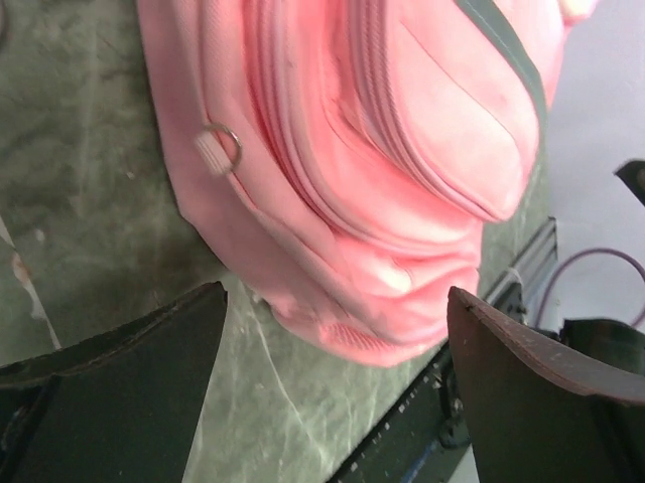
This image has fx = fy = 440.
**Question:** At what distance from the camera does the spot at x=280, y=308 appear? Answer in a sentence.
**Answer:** In this image, the depth of the spot at x=280, y=308 is roughly 7.9in.

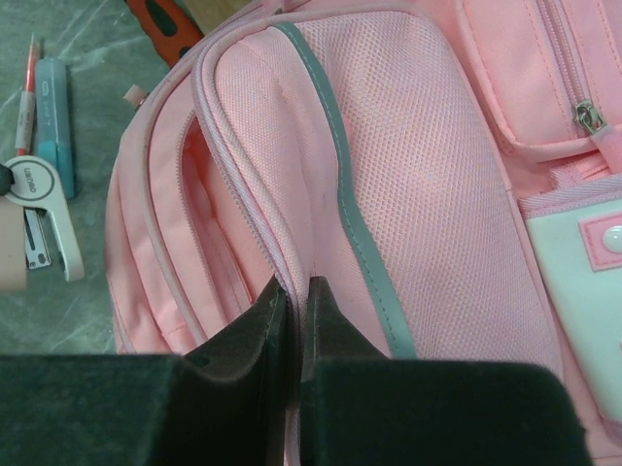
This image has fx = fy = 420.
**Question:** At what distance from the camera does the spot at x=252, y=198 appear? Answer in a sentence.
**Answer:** In this image, the depth of the spot at x=252, y=198 is roughly 5.2in.

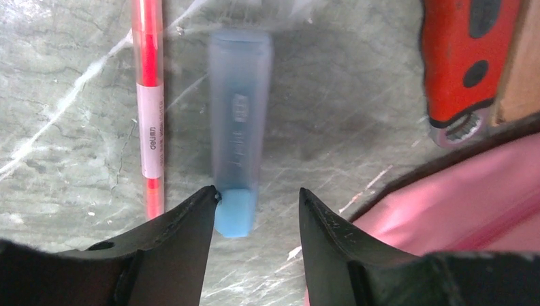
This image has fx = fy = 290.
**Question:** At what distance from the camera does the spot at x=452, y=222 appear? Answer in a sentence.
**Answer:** In this image, the depth of the spot at x=452, y=222 is roughly 6.7in.

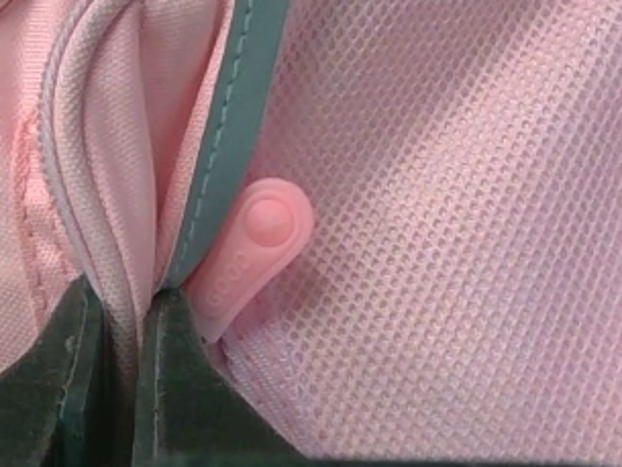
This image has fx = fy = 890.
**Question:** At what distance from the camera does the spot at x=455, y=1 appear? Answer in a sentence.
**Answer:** In this image, the depth of the spot at x=455, y=1 is roughly 6.1in.

